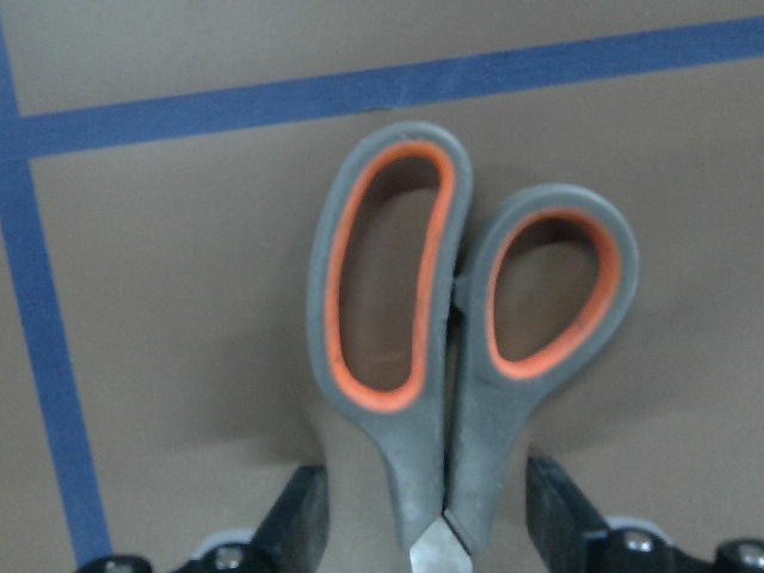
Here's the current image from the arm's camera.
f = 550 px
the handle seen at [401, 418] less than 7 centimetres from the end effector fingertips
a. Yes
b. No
a.
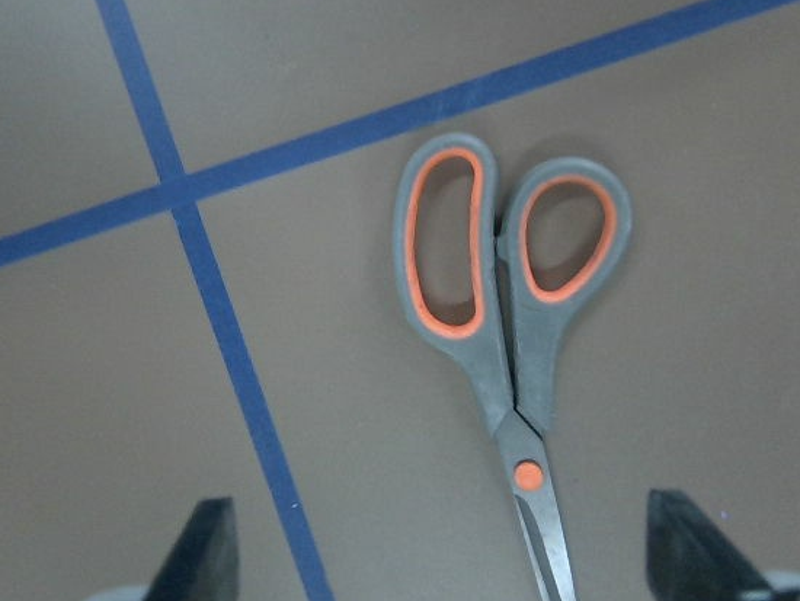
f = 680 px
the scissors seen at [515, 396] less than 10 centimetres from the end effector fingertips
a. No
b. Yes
b.
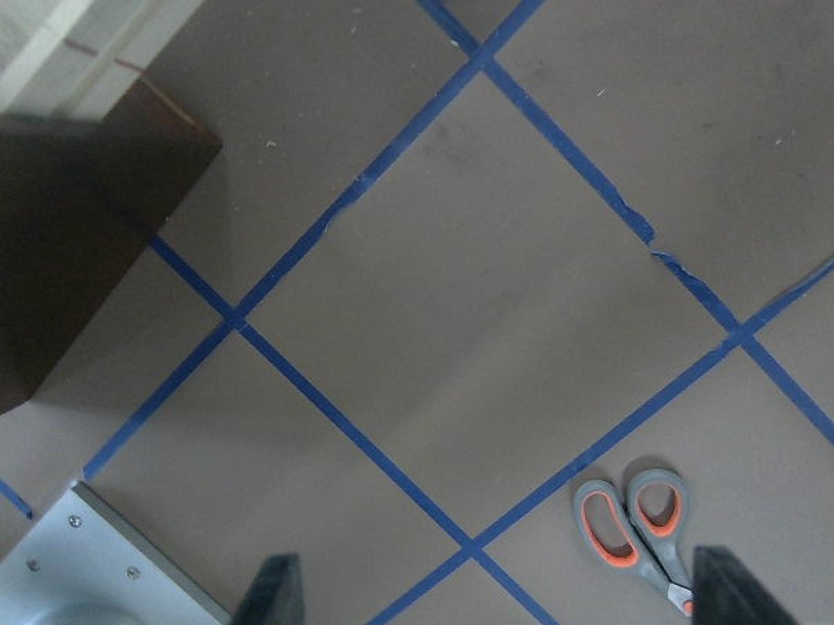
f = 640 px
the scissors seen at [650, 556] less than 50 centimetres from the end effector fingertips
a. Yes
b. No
a.
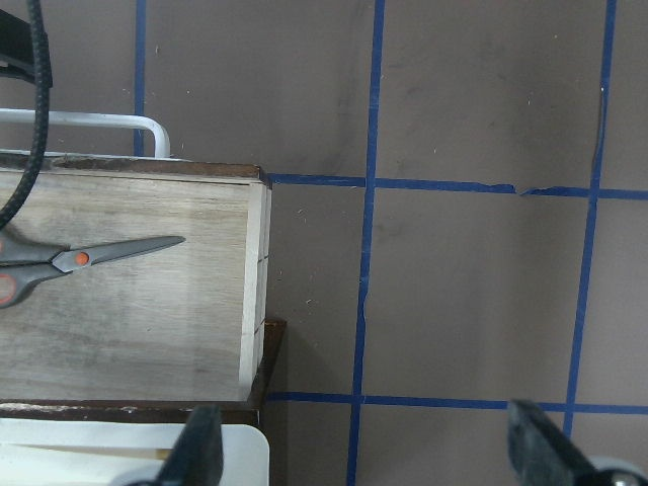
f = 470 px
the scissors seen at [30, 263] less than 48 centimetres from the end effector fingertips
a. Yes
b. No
a.
